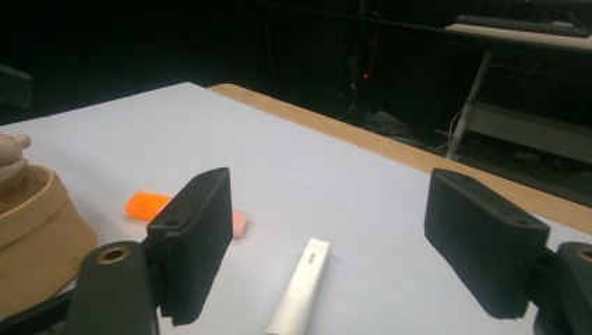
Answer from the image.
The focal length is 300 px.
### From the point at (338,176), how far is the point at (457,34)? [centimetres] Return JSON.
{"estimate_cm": 79}

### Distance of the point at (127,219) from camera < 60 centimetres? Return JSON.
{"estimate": true}

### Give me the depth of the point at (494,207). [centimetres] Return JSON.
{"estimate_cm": 7}

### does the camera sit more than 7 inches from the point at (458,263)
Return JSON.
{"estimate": false}

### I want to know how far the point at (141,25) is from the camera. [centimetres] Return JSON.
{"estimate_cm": 102}

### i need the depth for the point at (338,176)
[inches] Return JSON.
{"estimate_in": 14}

